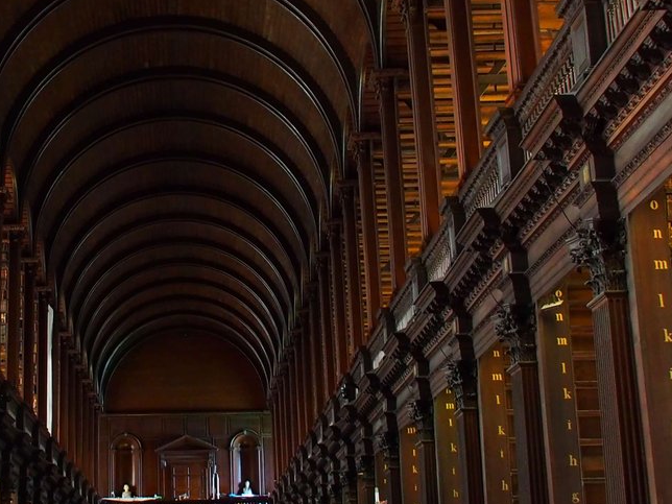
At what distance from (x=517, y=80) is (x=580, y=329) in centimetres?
246

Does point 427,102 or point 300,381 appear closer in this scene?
point 427,102

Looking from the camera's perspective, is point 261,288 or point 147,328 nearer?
point 261,288

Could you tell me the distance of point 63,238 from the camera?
32.7 meters

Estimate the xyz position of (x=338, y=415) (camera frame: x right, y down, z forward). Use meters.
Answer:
(0.03, 2.75, 22.75)

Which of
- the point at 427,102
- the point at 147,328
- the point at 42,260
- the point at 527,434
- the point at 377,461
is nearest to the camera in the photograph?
the point at 527,434

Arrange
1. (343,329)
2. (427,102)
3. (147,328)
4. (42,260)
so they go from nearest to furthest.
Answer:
(427,102) < (343,329) < (42,260) < (147,328)

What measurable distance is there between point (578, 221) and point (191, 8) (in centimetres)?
1635

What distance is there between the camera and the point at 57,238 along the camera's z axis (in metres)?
32.1

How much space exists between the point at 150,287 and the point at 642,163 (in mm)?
35442

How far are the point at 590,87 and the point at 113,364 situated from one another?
38.7 metres

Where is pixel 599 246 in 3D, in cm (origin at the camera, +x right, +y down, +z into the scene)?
(177, -4, 934)

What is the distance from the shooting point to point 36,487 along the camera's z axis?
25.5m

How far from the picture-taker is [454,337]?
13964 mm

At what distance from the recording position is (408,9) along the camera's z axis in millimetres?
16697

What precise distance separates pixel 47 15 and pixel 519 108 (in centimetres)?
1290

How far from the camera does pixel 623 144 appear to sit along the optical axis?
927 cm

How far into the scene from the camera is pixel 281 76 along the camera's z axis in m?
26.2

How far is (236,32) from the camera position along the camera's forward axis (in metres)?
25.1

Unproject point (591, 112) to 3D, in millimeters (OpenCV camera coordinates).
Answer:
(1729, -956, 9430)

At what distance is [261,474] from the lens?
4507 cm

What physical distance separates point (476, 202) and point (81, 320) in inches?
1061

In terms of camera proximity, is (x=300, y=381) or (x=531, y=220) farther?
(x=300, y=381)
